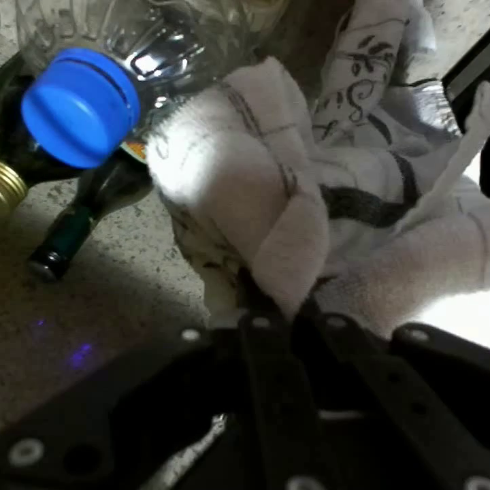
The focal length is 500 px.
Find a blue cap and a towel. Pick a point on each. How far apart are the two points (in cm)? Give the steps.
Blue cap: pixel (81, 107), depth: about 18.4 cm
Towel: pixel (249, 162), depth: about 15.2 cm
Offset across the image: about 6.3 cm
Depth offset = 18.4 - 15.2 = 3.2 cm
Straight-line distance = sqrt(offset across the image^2 + depth offset^2) = sqrt(6.3^2 + 3.2^2) = 7.1 cm
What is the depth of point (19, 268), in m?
0.442
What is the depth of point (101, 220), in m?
0.484
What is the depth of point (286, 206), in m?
0.147
